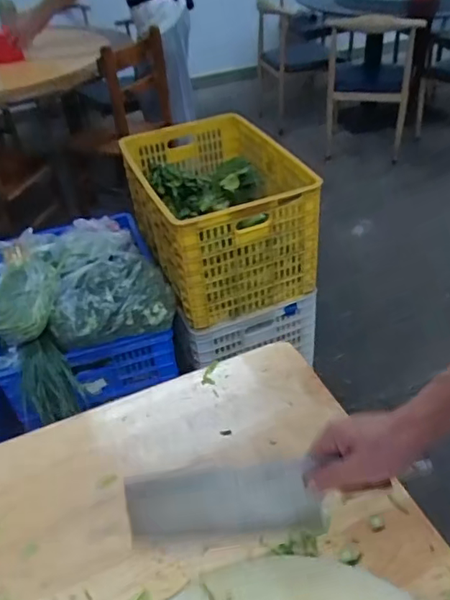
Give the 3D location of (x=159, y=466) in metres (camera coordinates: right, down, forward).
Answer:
(-0.085, 0.217, 0.687)

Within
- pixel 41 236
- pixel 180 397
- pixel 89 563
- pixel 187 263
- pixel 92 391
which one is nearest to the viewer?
pixel 89 563

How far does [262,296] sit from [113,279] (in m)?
0.413

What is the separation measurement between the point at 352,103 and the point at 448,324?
57.17 inches

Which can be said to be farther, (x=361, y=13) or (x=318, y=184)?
(x=361, y=13)

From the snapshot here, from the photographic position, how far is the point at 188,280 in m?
1.296

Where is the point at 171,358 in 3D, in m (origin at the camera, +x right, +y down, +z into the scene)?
(-0.152, 0.166, 1.485)

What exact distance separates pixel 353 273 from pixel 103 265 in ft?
3.665

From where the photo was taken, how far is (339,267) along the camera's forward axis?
216.0cm

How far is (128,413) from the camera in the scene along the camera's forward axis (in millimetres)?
756

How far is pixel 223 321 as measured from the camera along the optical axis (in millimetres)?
1456

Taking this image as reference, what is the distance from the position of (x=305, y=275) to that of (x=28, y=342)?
30.58 inches

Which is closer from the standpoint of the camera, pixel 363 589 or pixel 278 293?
pixel 363 589

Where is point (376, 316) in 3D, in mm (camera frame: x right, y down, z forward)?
(561, 59, 1912)

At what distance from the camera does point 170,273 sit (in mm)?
1506

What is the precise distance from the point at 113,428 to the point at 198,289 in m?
0.631

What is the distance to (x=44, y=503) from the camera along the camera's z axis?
0.671 meters

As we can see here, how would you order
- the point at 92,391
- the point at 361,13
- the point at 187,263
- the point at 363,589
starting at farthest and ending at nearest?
the point at 361,13 → the point at 92,391 → the point at 187,263 → the point at 363,589

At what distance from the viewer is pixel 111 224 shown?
1.737 m

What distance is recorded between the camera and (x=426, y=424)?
49.1 centimetres

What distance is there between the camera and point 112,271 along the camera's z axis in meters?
1.376

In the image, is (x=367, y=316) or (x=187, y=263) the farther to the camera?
(x=367, y=316)

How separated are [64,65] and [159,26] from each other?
0.617 meters
